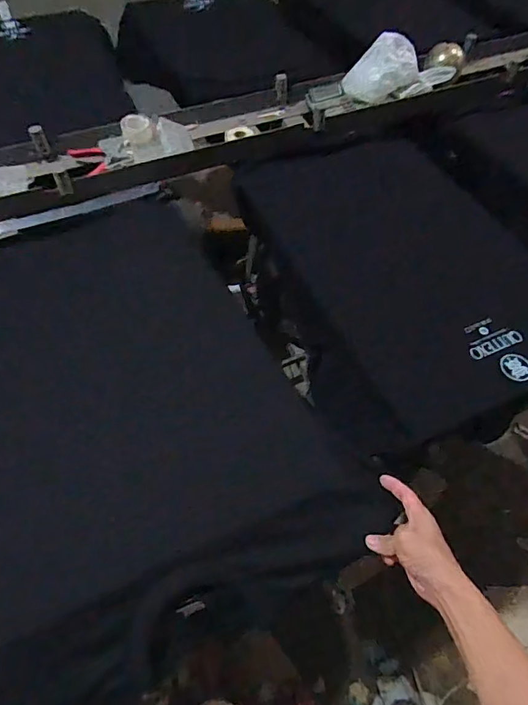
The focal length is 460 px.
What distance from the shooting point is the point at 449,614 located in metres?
0.480

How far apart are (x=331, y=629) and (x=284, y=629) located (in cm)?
13.6

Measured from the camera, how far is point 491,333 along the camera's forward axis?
71.8 cm

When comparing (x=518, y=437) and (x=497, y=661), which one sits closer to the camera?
(x=497, y=661)

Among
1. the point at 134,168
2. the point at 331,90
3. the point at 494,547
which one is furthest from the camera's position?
the point at 494,547

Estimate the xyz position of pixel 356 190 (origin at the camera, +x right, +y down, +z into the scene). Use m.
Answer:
(0.200, -0.348, 0.981)

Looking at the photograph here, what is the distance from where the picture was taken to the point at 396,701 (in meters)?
1.203

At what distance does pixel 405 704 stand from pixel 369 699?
9.9 centimetres

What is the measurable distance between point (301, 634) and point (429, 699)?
370 mm

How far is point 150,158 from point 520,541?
4.983 feet

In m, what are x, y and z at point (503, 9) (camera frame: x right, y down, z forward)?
(0.852, -1.217, 1.612)

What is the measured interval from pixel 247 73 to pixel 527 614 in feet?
5.601

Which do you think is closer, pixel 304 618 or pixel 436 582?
pixel 436 582

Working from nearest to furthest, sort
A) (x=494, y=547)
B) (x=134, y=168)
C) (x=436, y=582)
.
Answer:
(x=436, y=582) → (x=134, y=168) → (x=494, y=547)

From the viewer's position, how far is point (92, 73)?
1.292m

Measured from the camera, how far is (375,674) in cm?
123.4

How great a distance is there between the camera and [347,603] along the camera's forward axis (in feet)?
4.301

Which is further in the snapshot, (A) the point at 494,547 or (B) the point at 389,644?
(A) the point at 494,547

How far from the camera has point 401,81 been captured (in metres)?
1.044

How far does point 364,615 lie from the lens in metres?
1.308

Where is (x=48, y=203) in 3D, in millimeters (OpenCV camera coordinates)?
(-420, -292, 892)

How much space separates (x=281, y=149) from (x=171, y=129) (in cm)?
24.8

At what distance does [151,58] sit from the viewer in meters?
1.310
